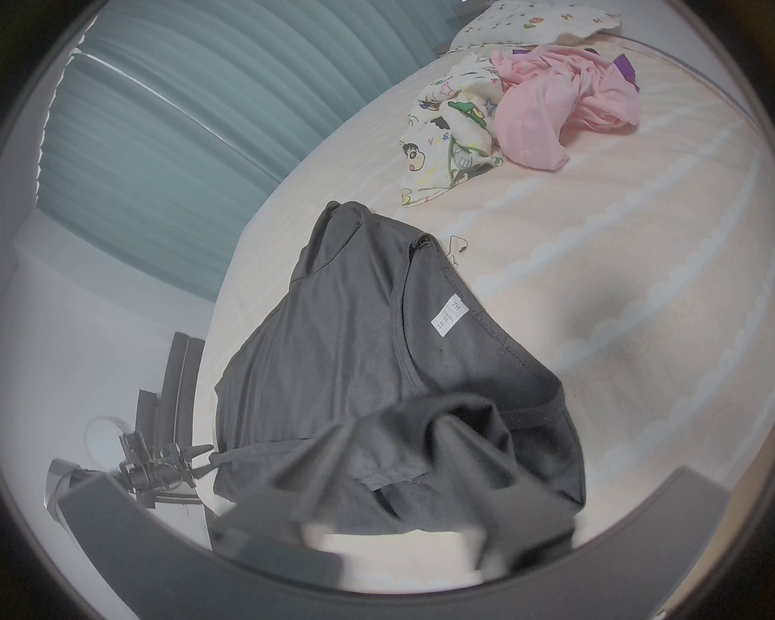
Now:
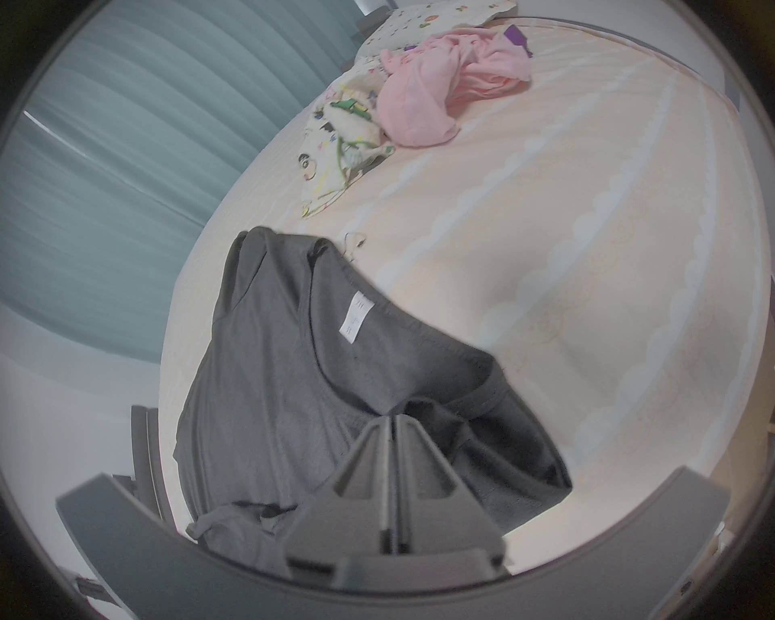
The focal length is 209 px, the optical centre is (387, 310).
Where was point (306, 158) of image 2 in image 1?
[415, 148]
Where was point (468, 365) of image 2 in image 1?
[537, 382]
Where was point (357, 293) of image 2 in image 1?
[455, 295]
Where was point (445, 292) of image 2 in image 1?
[533, 316]
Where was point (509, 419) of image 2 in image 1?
[558, 432]
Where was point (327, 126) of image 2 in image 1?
[438, 122]
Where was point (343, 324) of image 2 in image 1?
[435, 318]
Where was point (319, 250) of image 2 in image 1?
[421, 244]
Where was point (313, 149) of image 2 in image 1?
[422, 142]
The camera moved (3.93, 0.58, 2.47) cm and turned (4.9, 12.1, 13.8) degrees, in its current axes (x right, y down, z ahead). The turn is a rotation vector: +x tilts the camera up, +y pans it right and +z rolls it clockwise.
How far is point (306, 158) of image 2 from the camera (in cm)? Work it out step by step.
In image 1: (415, 148)
Lens distortion: too large to triangulate
Depth by eye ≈ 21.6 cm
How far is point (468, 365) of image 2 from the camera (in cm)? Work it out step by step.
In image 1: (537, 382)
Lens distortion: too large to triangulate
Depth by eye ≈ 10.6 cm
